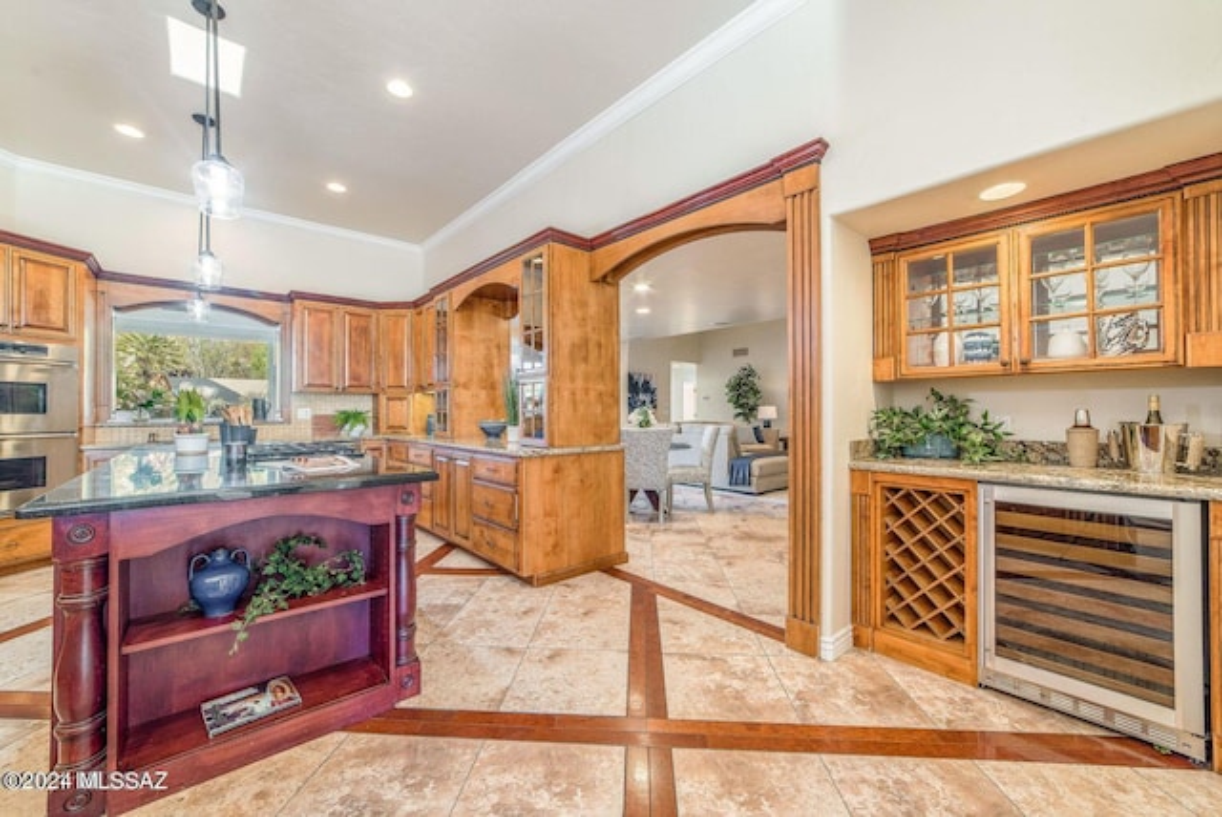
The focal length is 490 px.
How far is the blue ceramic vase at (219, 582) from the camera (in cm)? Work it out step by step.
Edge pixels: (219, 546), (219, 617)
Actual size ≈ 24.5 cm
Apparent size = 617 − 546 = 71 px
Distance from the camera = focal length × actual size / apparent size = 490 × 24.5 / 71 = 169.1 cm
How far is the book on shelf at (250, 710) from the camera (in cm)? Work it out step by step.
Edge pixels: (202, 723), (297, 688)
Actual size ≈ 36.7 cm
Apparent size = √((297 − 202)² + (723 − 688)²) = 101 px
Distance from the camera = focal length × actual size / apparent size = 490 × 36.7 / 101 = 178.0 cm
